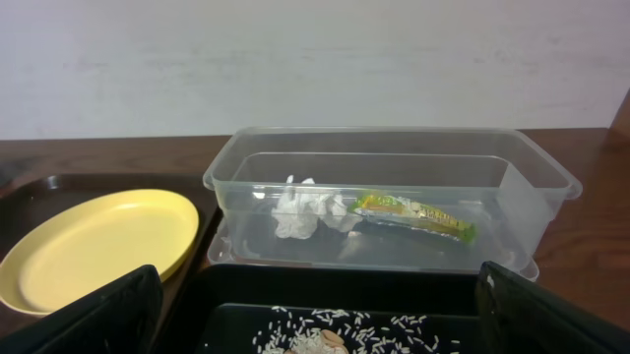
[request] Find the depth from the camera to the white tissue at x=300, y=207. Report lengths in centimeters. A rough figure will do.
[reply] about 29 centimeters
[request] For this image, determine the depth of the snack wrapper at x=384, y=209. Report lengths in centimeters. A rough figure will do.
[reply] about 28 centimeters
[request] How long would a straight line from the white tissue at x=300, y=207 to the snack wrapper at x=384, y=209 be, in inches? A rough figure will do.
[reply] about 3 inches
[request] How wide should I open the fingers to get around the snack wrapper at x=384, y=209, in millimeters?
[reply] about 25 millimeters
